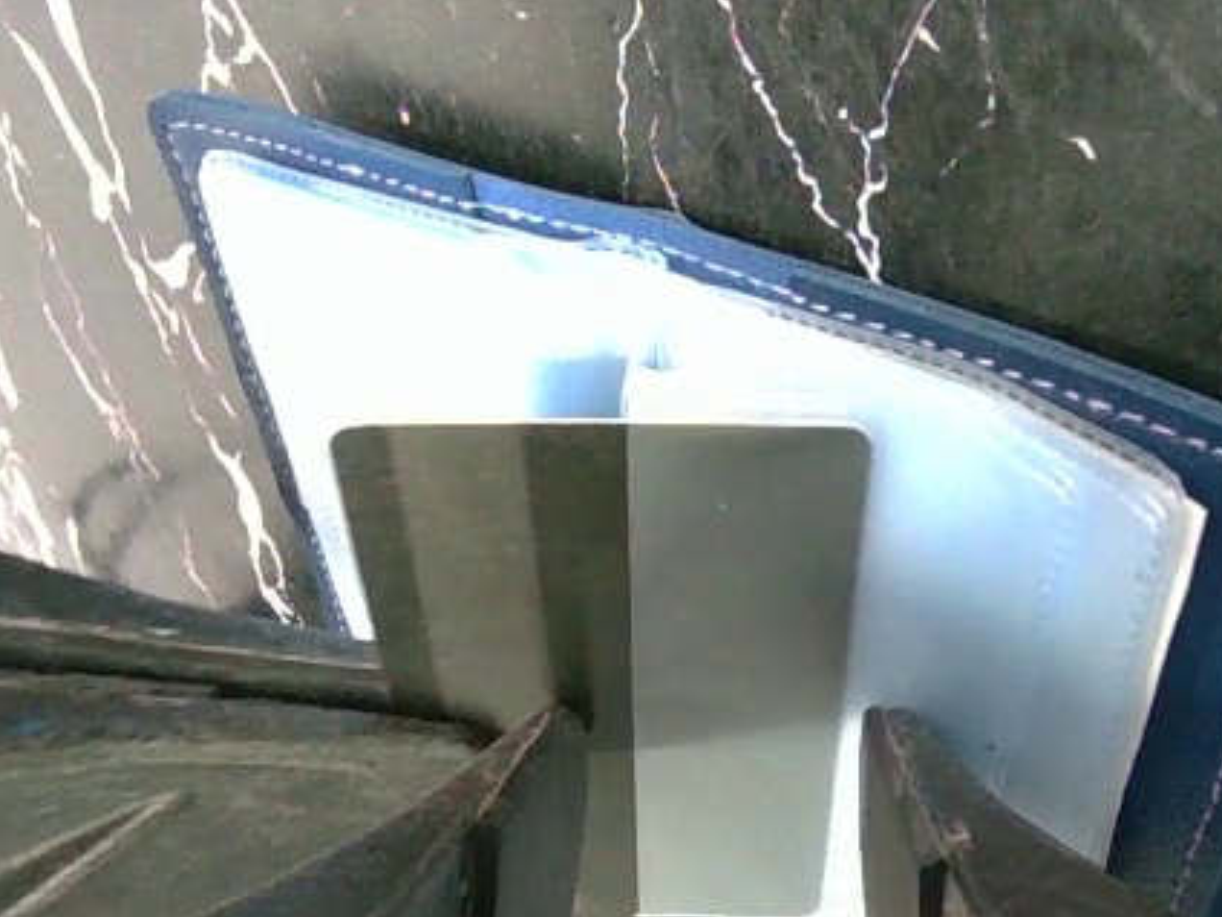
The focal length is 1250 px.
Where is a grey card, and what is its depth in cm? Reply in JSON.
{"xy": [603, 560], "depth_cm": 14.0}
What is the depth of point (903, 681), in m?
0.14
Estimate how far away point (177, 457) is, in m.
0.26
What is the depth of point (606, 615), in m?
0.14
